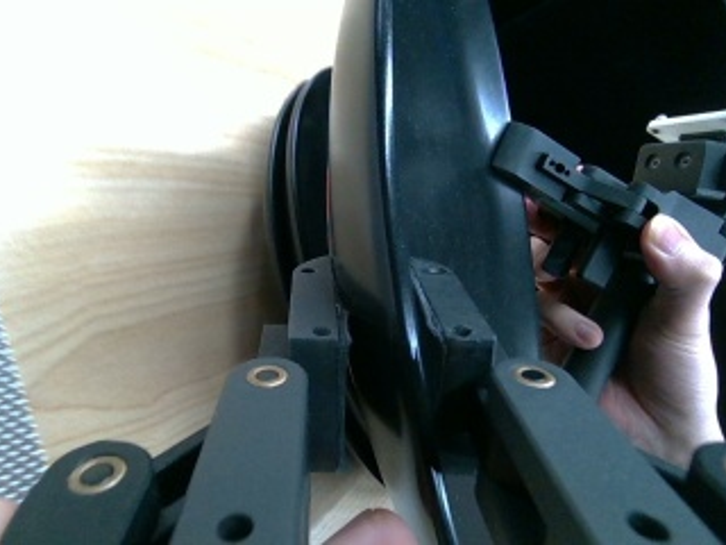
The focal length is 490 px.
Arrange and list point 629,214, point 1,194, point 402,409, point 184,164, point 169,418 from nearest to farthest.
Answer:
point 402,409, point 1,194, point 169,418, point 184,164, point 629,214

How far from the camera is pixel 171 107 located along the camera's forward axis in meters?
0.18

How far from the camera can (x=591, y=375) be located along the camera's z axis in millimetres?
265

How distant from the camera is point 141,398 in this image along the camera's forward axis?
133 mm

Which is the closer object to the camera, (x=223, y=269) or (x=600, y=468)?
(x=600, y=468)

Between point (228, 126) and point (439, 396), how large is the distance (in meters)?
0.16

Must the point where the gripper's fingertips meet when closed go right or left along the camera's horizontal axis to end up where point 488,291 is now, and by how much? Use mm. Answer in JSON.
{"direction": "right", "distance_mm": 54}

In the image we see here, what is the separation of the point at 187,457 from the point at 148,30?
0.559ft

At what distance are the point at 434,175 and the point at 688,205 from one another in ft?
0.42

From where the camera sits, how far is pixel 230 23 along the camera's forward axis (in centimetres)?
22.7

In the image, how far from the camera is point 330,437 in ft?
0.27

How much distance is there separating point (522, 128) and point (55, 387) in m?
0.21

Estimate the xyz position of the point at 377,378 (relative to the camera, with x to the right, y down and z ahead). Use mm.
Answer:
(2, 19, 88)

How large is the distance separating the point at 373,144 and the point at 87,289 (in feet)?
0.30

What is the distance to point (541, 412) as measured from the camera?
0.07 meters

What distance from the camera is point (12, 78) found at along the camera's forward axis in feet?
0.42

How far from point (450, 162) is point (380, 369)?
15.3cm

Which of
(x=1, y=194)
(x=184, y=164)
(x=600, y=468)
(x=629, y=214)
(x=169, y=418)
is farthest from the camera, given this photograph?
(x=629, y=214)

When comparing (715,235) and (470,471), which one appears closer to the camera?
(470,471)

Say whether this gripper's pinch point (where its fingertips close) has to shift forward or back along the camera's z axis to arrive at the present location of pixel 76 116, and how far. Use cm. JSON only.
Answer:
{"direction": "forward", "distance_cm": 2.7}

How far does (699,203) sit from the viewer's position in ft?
0.88

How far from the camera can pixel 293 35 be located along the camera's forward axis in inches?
11.04

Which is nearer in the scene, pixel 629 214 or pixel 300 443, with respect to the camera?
pixel 300 443

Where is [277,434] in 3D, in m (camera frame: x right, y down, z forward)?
(-0.011, 0.020, 0.061)

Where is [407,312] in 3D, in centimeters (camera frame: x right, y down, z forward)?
(0.7, 0.7, 8.3)

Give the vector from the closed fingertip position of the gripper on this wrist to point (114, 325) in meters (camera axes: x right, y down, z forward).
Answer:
(-0.070, 0.007, 0.019)

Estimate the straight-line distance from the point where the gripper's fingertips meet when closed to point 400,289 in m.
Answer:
0.03
